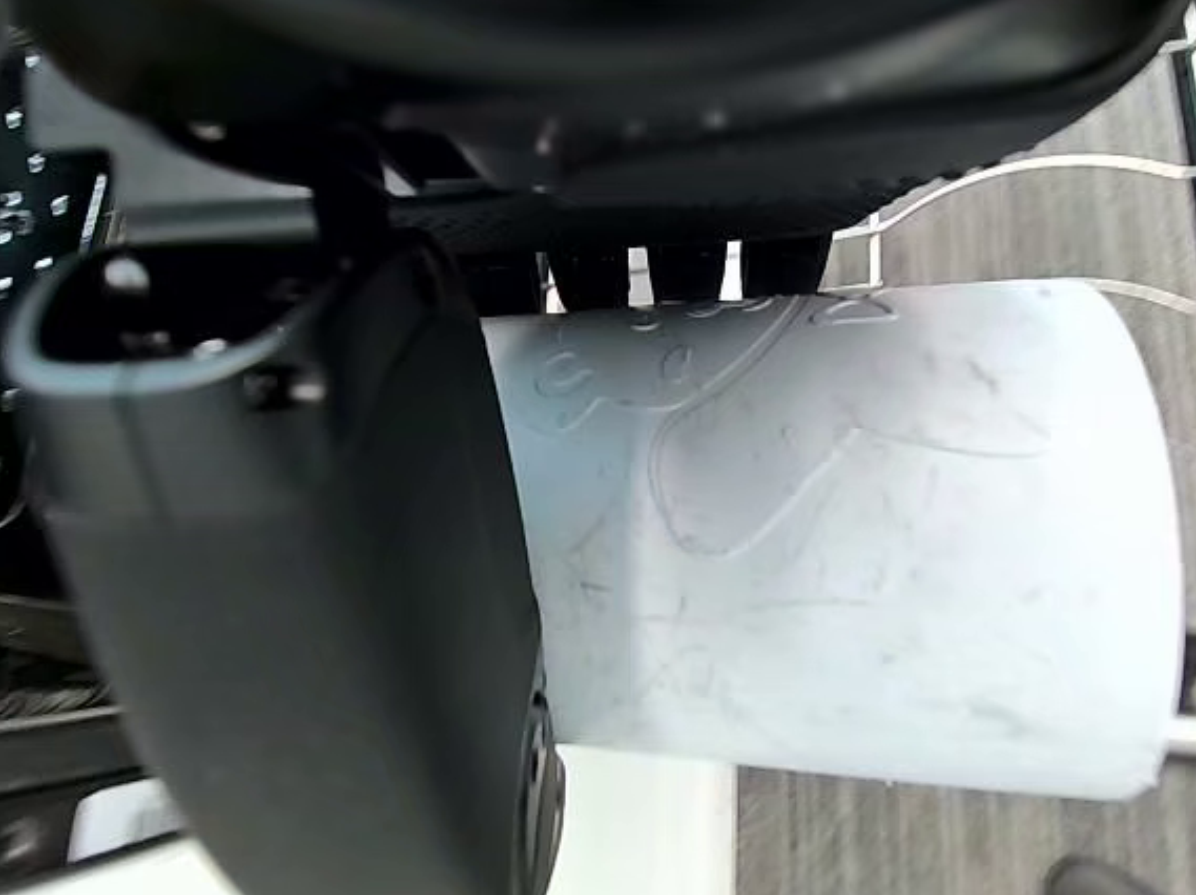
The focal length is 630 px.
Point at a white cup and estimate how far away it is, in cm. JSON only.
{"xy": [877, 566], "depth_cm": 7.4}
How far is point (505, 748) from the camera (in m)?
0.069
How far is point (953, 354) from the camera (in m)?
0.080
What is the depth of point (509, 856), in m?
0.070
